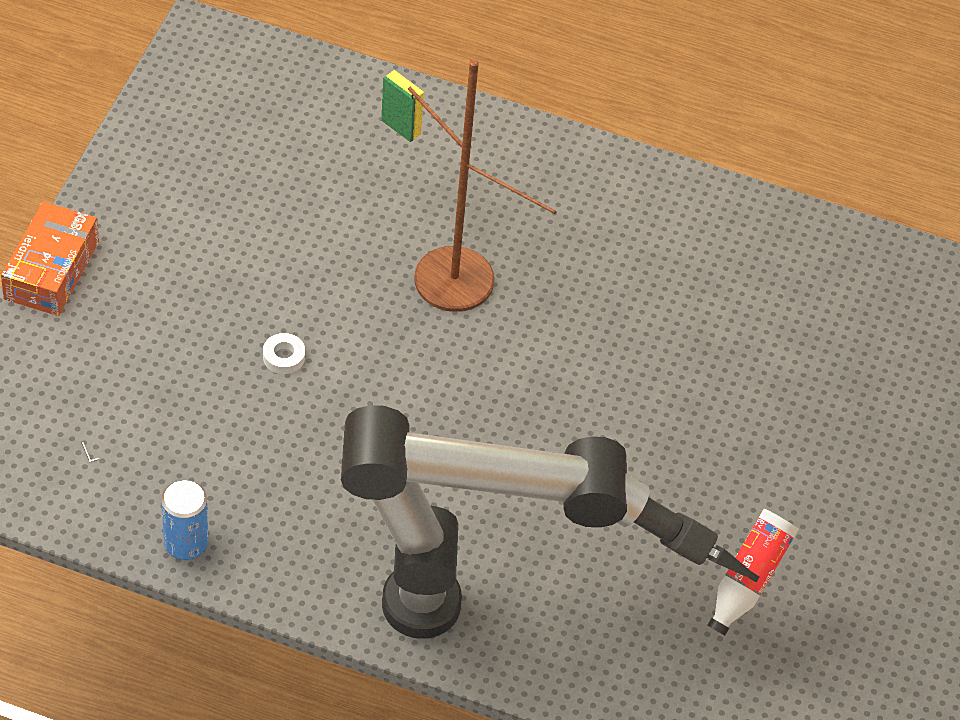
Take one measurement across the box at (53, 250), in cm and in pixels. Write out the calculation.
True size ≈ 17.4 cm
Endpoints: (24, 305), (75, 211)
Apparent size = √((75 - 24)² + (305 - 211)²) = 107 px
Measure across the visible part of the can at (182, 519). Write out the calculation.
True size ≈ 6.4 cm
Endpoints: (163, 520), (207, 518)
Apparent size = √((207 - 163)² + (520 - 518)²) = 44 px
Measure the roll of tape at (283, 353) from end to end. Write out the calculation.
True size ≈ 6.4 cm
Endpoints: (263, 353), (304, 353)
Apparent size = 304 - 263 = 41 px
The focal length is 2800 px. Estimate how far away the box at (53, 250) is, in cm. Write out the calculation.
Depth = focal length × true size / apparent size = 2800 × 17.4 / 107 = 455.3 cm
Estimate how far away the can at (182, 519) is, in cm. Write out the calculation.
Depth = focal length × true size / apparent size = 2800 × 6.4 / 44 = 407.3 cm
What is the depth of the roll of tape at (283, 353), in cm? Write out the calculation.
Depth = focal length × true size / apparent size = 2800 × 6.4 / 41 = 437.1 cm
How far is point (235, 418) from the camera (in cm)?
431.0
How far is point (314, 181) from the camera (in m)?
4.602
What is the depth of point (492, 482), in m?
3.861
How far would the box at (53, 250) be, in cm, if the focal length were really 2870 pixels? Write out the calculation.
Depth = focal length × true size / apparent size = 2870 × 17.4 / 107 = 466.7 cm
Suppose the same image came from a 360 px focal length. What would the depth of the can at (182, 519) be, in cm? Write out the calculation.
Depth = focal length × true size / apparent size = 360 × 6.4 / 44 = 52.4 cm
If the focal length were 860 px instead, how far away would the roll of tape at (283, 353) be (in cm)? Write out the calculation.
Depth = focal length × true size / apparent size = 860 × 6.4 / 41 = 134.2 cm
